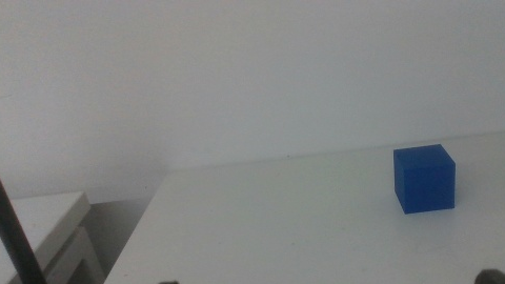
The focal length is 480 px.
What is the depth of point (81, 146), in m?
0.650
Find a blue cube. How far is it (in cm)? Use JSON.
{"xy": [425, 166], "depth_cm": 46.2}
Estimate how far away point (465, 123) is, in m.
0.639
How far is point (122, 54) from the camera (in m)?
0.592
